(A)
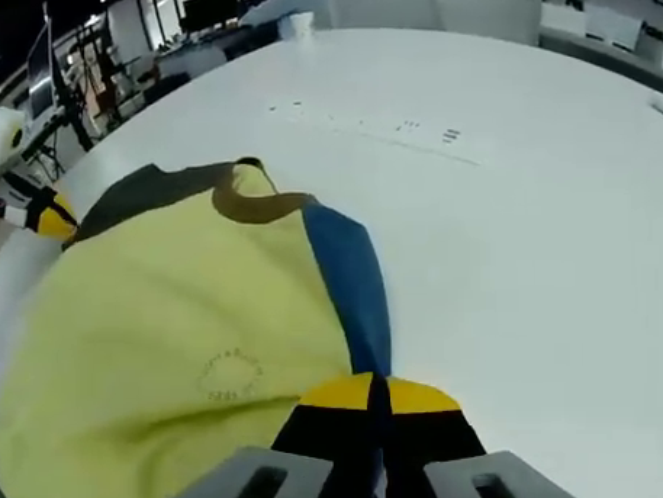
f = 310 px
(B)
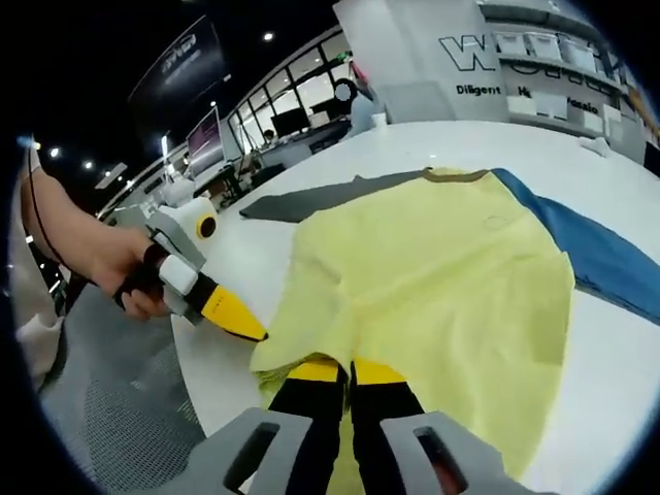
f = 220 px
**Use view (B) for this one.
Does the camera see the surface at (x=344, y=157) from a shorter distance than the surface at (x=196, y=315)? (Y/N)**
N

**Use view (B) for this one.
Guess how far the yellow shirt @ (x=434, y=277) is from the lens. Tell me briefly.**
Maybe 0.162 m.

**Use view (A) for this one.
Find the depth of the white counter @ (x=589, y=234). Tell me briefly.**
That's 0.156 m.

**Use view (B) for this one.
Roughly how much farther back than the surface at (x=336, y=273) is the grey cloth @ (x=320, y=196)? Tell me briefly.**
Approximately 0.207 m.

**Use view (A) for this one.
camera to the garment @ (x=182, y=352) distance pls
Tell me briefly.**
0.141 m.

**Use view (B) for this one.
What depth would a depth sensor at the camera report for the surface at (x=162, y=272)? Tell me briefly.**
It's 0.126 m away.

